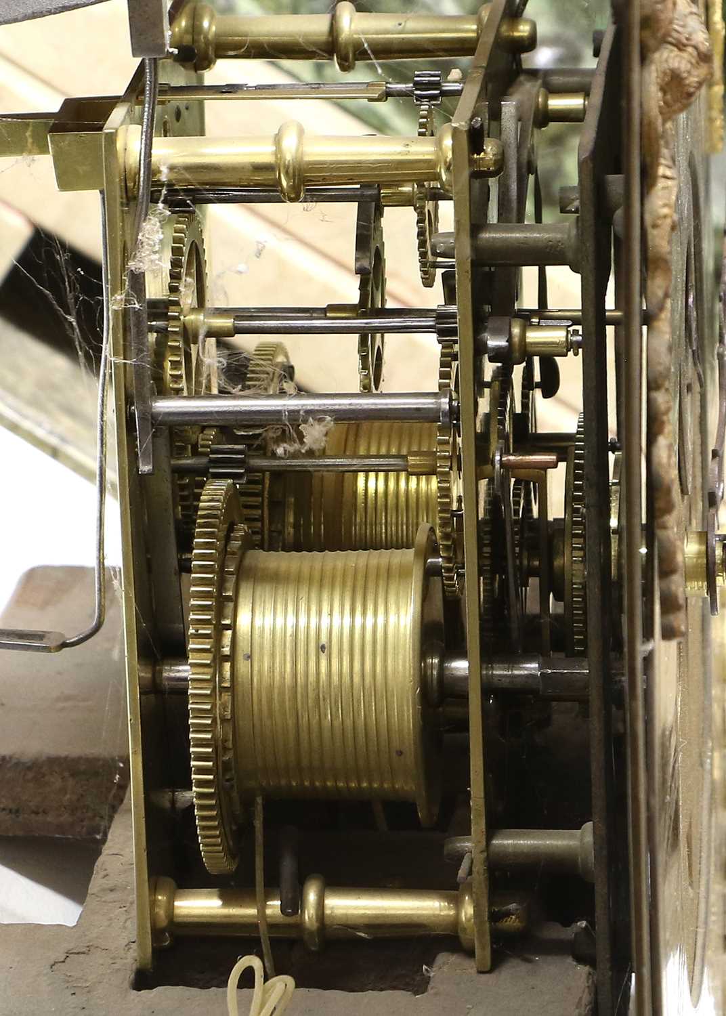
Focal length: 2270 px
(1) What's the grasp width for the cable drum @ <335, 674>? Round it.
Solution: 5 cm
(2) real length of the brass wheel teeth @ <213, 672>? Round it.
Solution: 7 cm
